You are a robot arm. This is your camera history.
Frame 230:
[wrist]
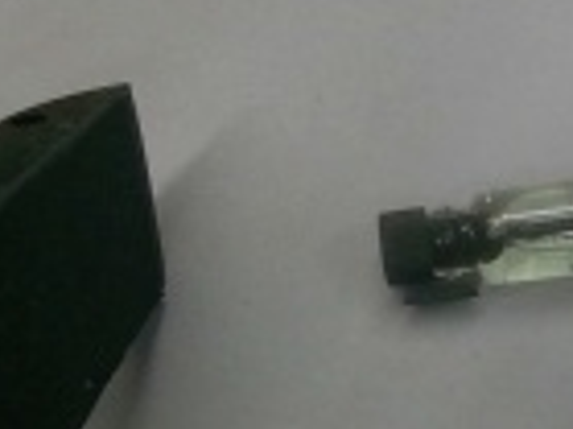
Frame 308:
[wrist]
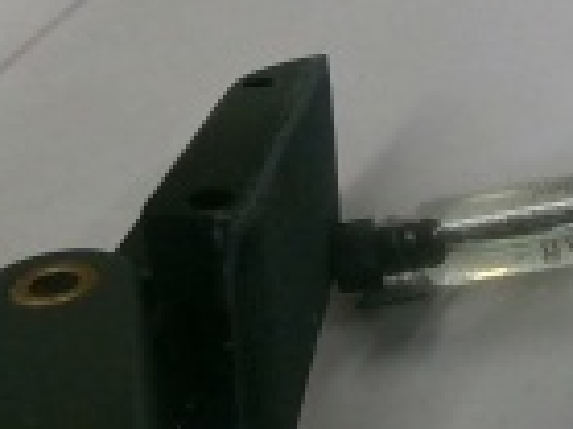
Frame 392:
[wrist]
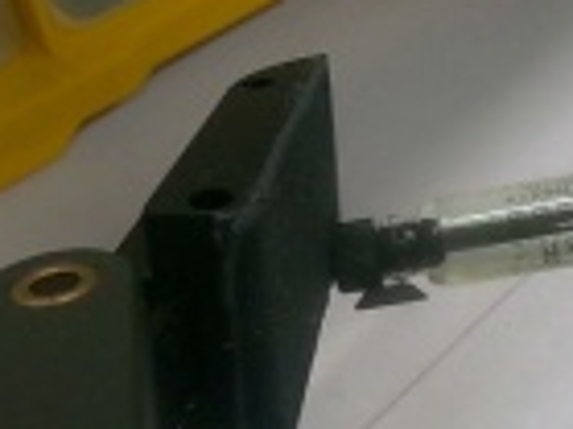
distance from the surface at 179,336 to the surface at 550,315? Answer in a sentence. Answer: My estimate is 0.162 m.
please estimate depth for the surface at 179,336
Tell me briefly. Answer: Depth: 0.082 m.
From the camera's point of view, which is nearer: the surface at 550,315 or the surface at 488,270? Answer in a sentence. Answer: The closer one is the surface at 488,270.
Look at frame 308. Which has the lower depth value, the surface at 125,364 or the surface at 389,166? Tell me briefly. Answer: Closer: the surface at 125,364
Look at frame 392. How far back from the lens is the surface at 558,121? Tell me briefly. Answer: Looks like 0.261 m.
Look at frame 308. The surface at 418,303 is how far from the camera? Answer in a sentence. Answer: It's about 0.109 m away.
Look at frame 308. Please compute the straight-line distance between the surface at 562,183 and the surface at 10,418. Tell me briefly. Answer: Somewhere around 0.057 m.
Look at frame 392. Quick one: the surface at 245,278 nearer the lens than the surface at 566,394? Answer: Yes.
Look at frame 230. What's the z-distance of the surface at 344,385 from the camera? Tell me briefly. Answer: About 0.098 m from the camera.
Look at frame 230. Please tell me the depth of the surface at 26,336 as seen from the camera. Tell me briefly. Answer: Looks like 0.074 m.
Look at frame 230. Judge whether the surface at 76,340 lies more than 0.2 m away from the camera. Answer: No.
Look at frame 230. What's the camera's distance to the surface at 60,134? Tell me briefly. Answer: 0.079 m.
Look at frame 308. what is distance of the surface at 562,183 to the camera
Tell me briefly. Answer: Roughly 0.093 m from the viewpoint.
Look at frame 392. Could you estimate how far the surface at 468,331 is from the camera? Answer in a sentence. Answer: Its depth is about 0.223 m.
